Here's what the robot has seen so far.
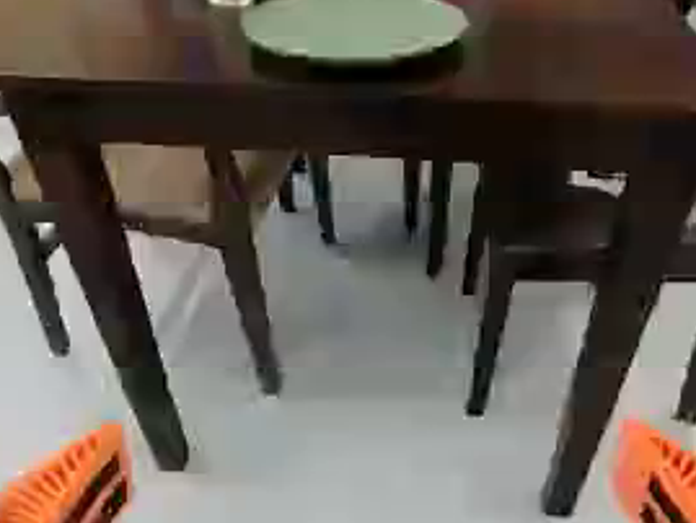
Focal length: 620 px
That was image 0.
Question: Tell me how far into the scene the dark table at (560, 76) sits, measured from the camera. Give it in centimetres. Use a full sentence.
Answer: The camera sees the dark table at (560, 76) at a depth of 62.3 centimetres.

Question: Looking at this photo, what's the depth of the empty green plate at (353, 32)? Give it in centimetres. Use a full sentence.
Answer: The distance between the lens and the empty green plate at (353, 32) is 71.5 centimetres.

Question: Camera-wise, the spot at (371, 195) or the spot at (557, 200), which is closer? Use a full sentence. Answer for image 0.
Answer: Of the spot at (371, 195) and the spot at (557, 200), nearest the camera position is the spot at (557, 200).

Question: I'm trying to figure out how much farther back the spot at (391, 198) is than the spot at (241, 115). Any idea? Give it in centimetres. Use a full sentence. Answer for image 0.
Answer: Seen from the camera, the spot at (391, 198) lies further off than the spot at (241, 115) by about 112.1 centimetres.

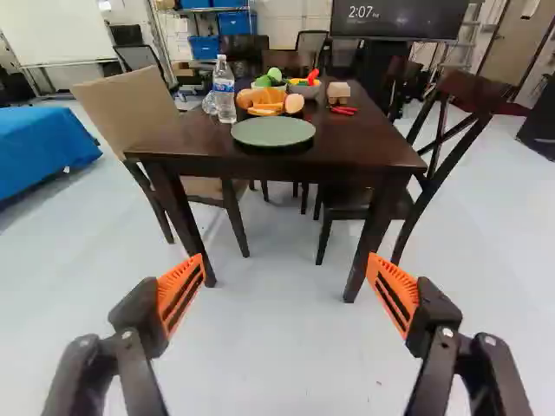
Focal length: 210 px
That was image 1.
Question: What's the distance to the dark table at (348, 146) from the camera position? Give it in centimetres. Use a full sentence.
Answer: The dark table at (348, 146) lies at roughly 57.2 centimetres from the camera.

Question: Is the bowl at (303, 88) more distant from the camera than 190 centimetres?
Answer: No.

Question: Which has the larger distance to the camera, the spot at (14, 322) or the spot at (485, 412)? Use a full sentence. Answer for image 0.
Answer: Of the spot at (14, 322) and the spot at (485, 412), the camera is farther from the spot at (14, 322).

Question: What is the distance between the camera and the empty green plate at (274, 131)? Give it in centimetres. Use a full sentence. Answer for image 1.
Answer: The camera is separated from the empty green plate at (274, 131) by 64.7 centimetres.

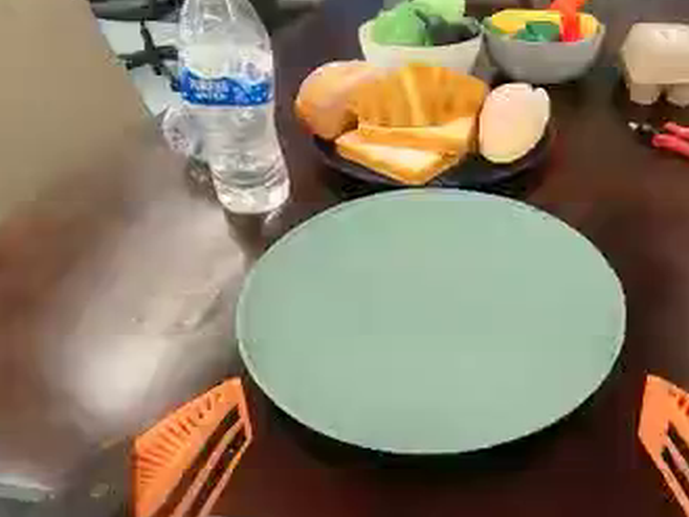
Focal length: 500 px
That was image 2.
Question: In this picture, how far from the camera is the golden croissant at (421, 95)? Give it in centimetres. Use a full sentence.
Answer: The distance from the camera to the golden croissant at (421, 95) comes out to 47.4 centimetres.

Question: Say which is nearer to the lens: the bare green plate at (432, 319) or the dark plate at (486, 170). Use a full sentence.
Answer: Of the bare green plate at (432, 319) and the dark plate at (486, 170), the one in front from the camera's view is the bare green plate.

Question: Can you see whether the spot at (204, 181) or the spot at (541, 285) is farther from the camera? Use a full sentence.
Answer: In this photo, of the spot at (204, 181) and the spot at (541, 285), the more distant one is the spot at (204, 181).

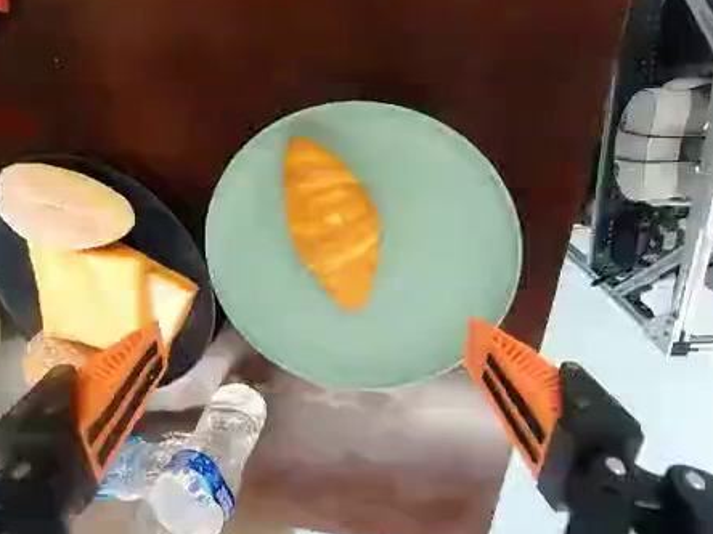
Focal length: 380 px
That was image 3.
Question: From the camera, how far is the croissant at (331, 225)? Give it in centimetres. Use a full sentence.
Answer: From where the picture was taken, the croissant at (331, 225) is about 27.1 centimetres away.

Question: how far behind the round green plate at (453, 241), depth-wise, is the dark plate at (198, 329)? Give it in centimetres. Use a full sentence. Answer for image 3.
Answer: Relative to the round green plate at (453, 241), the dark plate at (198, 329) is further back by 5.8 centimetres.

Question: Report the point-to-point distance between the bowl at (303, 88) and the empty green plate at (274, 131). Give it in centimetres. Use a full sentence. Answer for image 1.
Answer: The vector from the bowl at (303, 88) to the empty green plate at (274, 131) has a length of 41.6 centimetres.

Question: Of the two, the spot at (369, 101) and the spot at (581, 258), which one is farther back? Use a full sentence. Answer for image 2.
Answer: For the spot at (369, 101) versus the spot at (581, 258), the deeper object is the spot at (369, 101).

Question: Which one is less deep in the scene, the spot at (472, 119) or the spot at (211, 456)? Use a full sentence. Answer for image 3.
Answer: Comparing how far the spot at (472, 119) and the spot at (211, 456) are from the camera, the nearer is the spot at (472, 119).

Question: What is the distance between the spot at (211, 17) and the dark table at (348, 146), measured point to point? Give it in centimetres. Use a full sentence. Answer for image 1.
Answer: Between the spot at (211, 17) and the dark table at (348, 146), the distance is 390.3 centimetres.

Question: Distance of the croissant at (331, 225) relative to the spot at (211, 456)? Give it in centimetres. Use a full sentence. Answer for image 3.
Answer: The croissant at (331, 225) lies at a distance from the spot at (211, 456) of about 22.8 centimetres.

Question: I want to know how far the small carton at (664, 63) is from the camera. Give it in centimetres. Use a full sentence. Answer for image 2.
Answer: Along the camera's viewing axis, the small carton at (664, 63) is 54.4 centimetres out.

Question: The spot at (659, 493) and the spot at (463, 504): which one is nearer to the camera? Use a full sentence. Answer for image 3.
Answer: In the depth comparison of the spot at (659, 493) and the spot at (463, 504), the closer one is the spot at (659, 493).

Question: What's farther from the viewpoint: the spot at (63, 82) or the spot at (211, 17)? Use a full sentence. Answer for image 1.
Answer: Of the two, the spot at (63, 82) and the spot at (211, 17), the farther is the spot at (63, 82).

